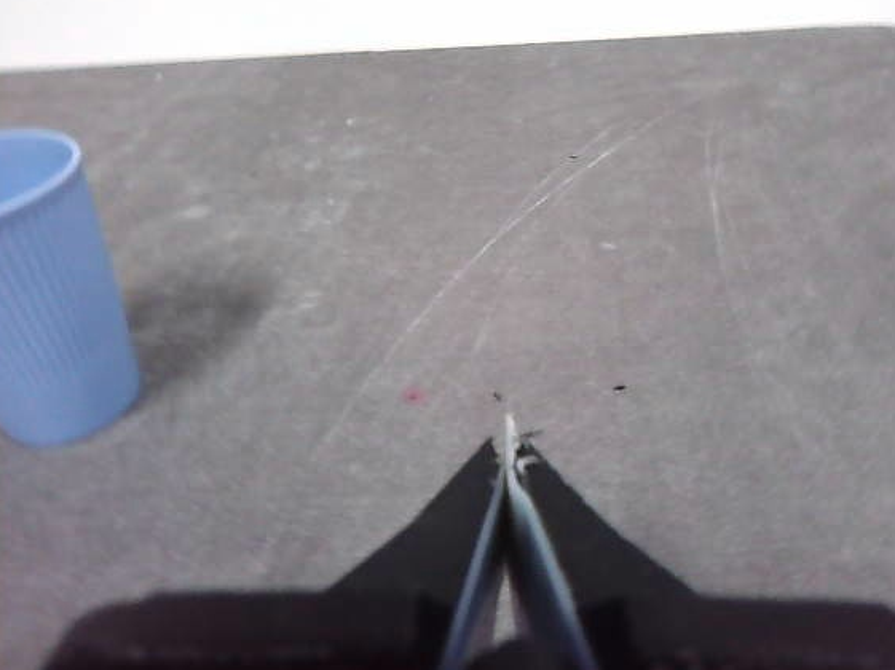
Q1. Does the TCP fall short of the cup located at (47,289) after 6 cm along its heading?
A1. yes

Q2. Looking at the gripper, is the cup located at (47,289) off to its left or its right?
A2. left

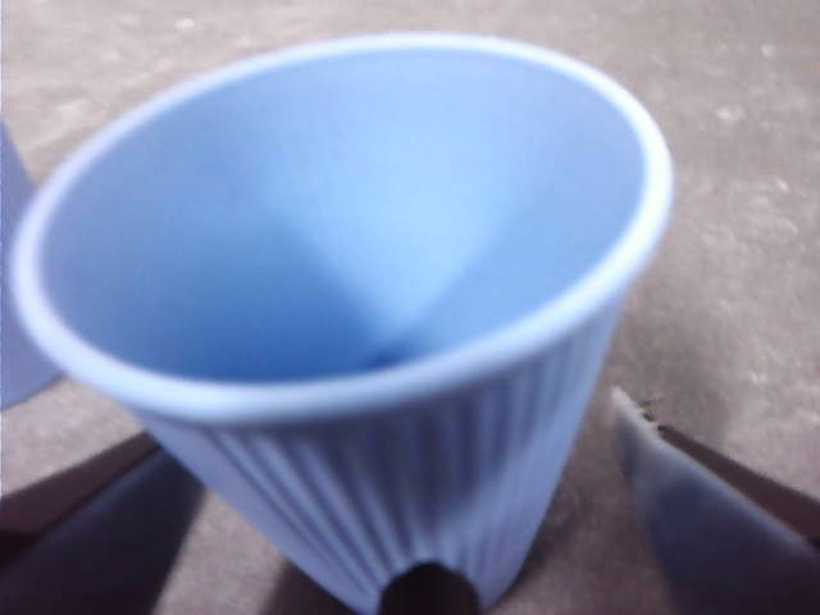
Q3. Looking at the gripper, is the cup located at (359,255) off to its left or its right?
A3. left

